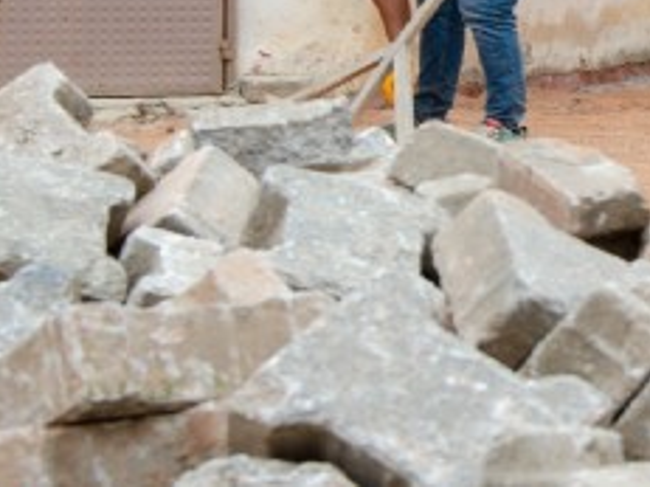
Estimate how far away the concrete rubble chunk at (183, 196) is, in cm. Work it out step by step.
Edges: (127, 213), (253, 213)
Physical size ≈ 29.5 cm
Size in the image = 253 − 127 = 126 px
Focal length ≈ 2300 px
Distance from the camera = focal length × physical size ÷ size in the image = 2300 × 29.5 ÷ 126 = 538.5 cm
